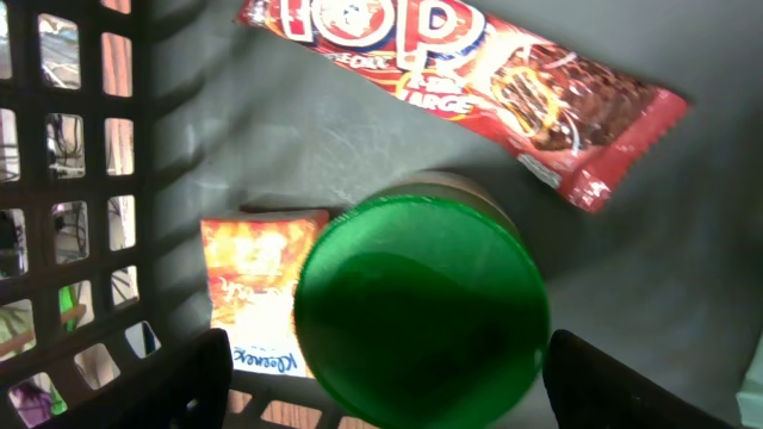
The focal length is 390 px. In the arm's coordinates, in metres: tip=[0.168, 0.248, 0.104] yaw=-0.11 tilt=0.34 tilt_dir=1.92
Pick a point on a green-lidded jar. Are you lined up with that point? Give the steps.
Green-lidded jar: at (420, 318)
Spot straight below the gripper: (379, 351)
Error right in the image ≈ 0.010 m
Error up in the image ≈ 0.010 m
Image right, in the arm's axes = (cos(yaw), sin(yaw)) = (cos(-0.11), sin(-0.11)) = (0.994, -0.110)
Image up, in the arm's axes = (-sin(yaw), cos(yaw)) = (0.110, 0.994)
Move = error right * image right + error up * image up = 0.010 * (0.994, -0.110) + 0.010 * (0.110, 0.994) = (0.011, 0.009) m
New position = tip + move = (0.168, 0.248) + (0.011, 0.009) = (0.179, 0.257) m
Distance to move = sqrt(0.011^2 + 0.009^2) = 0.014 m
Lined up (within 0.02 m)? 0.014 < 0.02, so yes
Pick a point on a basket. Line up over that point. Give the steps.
Basket: at (72, 179)
Spot straight below the gripper: (379, 351)
Error right in the image ≈ -0.133 m
Error up in the image ≈ 0.037 m
Image right, in the arm's axes = (cos(yaw), sin(yaw)) = (cos(-0.11), sin(-0.11)) = (0.994, -0.110)
Image up, in the arm's axes = (-sin(yaw), cos(yaw)) = (0.110, 0.994)
Move = error right * image right + error up * image up = -0.133 * (0.994, -0.110) + 0.037 * (0.110, 0.994) = (-0.128, 0.051) m
New position = tip + move = (0.168, 0.248) + (-0.128, 0.051) = (0.040, 0.299) m
Distance to move = sqrt((-0.128)^2 + 0.051^2) = 0.138 m
Lined up before moving (within 0.02 m)? 0.138 >= 0.02, so no
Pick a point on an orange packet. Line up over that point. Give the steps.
Orange packet: at (256, 284)
Spot straight below the gripper: (379, 351)
Error right in the image ≈ -0.063 m
Error up in the image ≈ -0.007 m (as if seen from straight overhead; perspective puts the point's pixel above the landing spot)
Image right, in the arm's axes = (cos(yaw), sin(yaw)) = (cos(-0.11), sin(-0.11)) = (0.994, -0.110)
Image up, in the arm's axes = (-sin(yaw), cos(yaw)) = (0.110, 0.994)
Move = error right * image right + error up * image up = -0.063 * (0.994, -0.110) + (-0.007) * (0.110, 0.994) = (-0.063, 0.000) m
New position = tip + move = (0.168, 0.248) + (-0.063, 0.000) = (0.105, 0.248) m
Distance to move = sqrt((-0.063)^2 + 0.000^2) = 0.063 m
Lined up before moving (within 0.02 m)? 0.063 >= 0.02, so no
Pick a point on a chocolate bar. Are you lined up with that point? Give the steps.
Chocolate bar: at (477, 82)
Spot straight below the gripper: (379, 351)
Error right in the image ≈ 0.026 m
Error up in the image ≈ 0.074 m
Image right, in the arm's axes = (cos(yaw), sin(yaw)) = (cos(-0.11), sin(-0.11)) = (0.994, -0.110)
Image up, in the arm's axes = (-sin(yaw), cos(yaw)) = (0.110, 0.994)
Move = error right * image right + error up * image up = 0.026 * (0.994, -0.110) + 0.074 * (0.110, 0.994) = (0.034, 0.071) m
New position = tip + move = (0.168, 0.248) + (0.034, 0.071) = (0.202, 0.319) m
Distance to move = sqrt(0.034^2 + 0.071^2) = 0.079 m
Lined up (within 0.02 m)? 0.079 >= 0.02, so no
